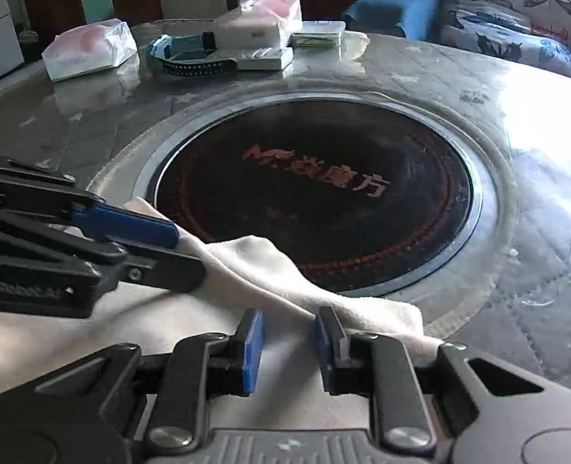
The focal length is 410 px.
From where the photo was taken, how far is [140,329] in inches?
6.35

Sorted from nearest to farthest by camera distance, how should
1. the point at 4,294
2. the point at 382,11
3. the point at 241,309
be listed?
1. the point at 4,294
2. the point at 241,309
3. the point at 382,11

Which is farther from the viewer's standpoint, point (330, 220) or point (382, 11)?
point (382, 11)

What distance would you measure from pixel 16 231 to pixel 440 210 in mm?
232

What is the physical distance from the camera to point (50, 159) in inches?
13.14

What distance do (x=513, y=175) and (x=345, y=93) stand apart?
186 millimetres

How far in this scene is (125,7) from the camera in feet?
7.49

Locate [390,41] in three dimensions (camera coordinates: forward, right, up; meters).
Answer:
(0.497, 0.143, 0.261)

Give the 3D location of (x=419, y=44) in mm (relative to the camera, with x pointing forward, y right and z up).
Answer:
(483, 182, 252)

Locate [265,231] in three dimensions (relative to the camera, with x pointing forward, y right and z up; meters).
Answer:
(0.243, -0.012, 0.000)

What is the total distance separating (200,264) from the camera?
174mm

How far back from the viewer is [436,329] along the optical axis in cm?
17.7

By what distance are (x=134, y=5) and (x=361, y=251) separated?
2673mm

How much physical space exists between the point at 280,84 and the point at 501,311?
31.7 centimetres

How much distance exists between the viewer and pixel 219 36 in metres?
0.46

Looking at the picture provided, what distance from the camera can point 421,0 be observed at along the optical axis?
1331 mm

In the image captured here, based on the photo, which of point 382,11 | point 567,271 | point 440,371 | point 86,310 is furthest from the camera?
point 382,11

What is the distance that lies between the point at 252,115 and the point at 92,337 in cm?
25.7

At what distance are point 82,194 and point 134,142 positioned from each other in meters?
0.17

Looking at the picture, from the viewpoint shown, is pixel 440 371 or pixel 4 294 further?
pixel 4 294

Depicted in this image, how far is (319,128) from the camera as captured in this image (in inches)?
13.05

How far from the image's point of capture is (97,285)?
0.421 feet

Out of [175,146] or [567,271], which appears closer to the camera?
[567,271]
